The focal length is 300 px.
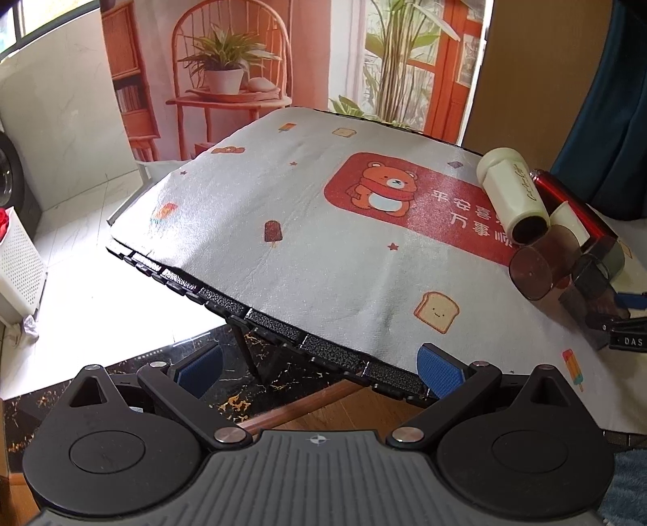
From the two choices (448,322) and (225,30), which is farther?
(225,30)

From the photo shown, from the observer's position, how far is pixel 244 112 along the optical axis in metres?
0.80

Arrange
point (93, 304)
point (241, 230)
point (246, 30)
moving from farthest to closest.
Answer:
point (93, 304) > point (246, 30) > point (241, 230)

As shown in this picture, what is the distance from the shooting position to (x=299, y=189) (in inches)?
15.46

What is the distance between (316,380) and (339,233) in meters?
0.48

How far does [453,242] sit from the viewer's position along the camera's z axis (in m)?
0.34

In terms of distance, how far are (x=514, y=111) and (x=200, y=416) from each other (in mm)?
777

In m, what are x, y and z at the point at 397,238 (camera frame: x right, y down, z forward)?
(0.089, -0.042, 0.339)

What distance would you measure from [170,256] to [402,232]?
0.27 metres

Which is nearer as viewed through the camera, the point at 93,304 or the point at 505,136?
the point at 505,136

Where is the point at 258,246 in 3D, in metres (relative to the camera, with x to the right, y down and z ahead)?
(-0.067, -0.031, 0.323)

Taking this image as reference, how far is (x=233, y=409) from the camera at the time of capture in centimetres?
65.0

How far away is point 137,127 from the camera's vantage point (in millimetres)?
886

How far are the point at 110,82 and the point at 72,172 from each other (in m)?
0.53

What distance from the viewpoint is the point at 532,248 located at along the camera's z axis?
0.852ft

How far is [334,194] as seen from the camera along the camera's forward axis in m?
0.39

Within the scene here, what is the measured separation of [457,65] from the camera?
0.55 metres
